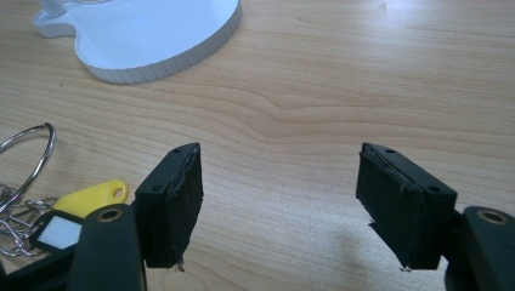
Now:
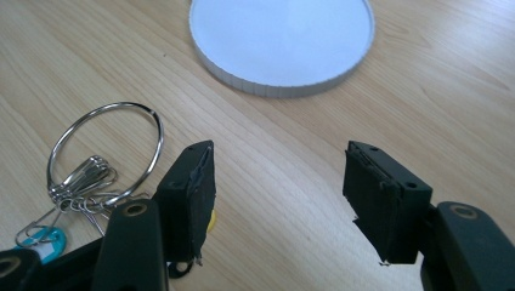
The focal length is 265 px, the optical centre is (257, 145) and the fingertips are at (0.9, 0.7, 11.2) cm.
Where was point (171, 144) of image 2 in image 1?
[76, 148]
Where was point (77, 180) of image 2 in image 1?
out of view
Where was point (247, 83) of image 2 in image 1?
[145, 68]
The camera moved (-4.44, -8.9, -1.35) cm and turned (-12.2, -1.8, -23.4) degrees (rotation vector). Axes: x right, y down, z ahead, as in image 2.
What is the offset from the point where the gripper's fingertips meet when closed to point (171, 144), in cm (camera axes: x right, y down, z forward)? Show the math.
Same point in image 1: (76, 148)
Lens distortion: small
With the camera's turn undone = (76, 148) rotated by (12.2, 1.8, 23.4) degrees = (105, 19)
Parallax in y = 19 - 144 = -125 px
Pixels from centre = 19 - 145 = -126 px
Depth = (focal length · move down - pixels from centre · move ahead) / parallax = (265 · (-8.9) - (-126) · (-1.35)) / (-125) = (-2358.5 - 170.1) / (-125) = -2528.6 / (-125) = 20.2 cm
Right of the camera = (x - centre x) · depth / focal length = (171 - 257) · 20.2 / 265 = -6.6 cm
Down from the camera = (y - centre y) · depth / focal length = (144 - 145) · 20.2 / 265 = -0.1 cm
Offset = (right, down, depth) - fingertips = (-6.6, -0.1, 20.2) - (0.9, 0.7, 11.2) = (-7.5, -0.8, 9.0) cm
Is that point where the fingertips would close? no
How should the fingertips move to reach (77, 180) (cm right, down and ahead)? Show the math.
Same point in image 1: out of view, so can't triangulate
Depth ≈ 17.6 cm
Right of the camera = (x - centre x) · depth / focal length = (77 - 257) · 17.6 / 265 = -12.0 cm
Down from the camera = (y - centre y) · depth / focal length = (180 - 145) · 17.6 / 265 = 2.3 cm
Offset = (right, down, depth) - fingertips = (-12.0, 2.3, 17.6) - (0.9, 0.7, 11.2) = (-12.9, 1.6, 6.4) cm
Is that point where the fingertips would close? no
